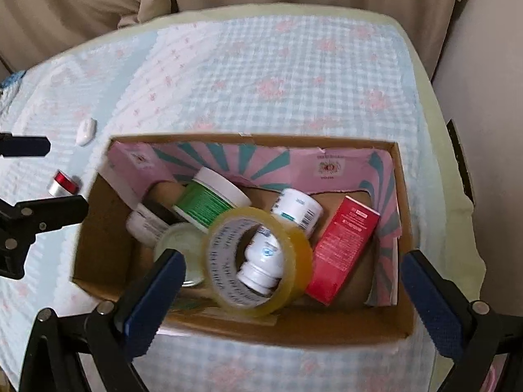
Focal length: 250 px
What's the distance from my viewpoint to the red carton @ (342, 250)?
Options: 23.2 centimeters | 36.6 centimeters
23.2 centimeters
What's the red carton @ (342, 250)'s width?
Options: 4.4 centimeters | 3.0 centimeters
4.4 centimeters
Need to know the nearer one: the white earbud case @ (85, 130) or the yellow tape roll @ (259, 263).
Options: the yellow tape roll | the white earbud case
the yellow tape roll
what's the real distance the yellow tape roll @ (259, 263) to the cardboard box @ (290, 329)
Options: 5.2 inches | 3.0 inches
3.0 inches
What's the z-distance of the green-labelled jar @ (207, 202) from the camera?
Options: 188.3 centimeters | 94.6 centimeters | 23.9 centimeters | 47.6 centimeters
23.9 centimeters
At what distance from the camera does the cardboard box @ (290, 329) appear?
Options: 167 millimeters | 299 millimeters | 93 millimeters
167 millimeters
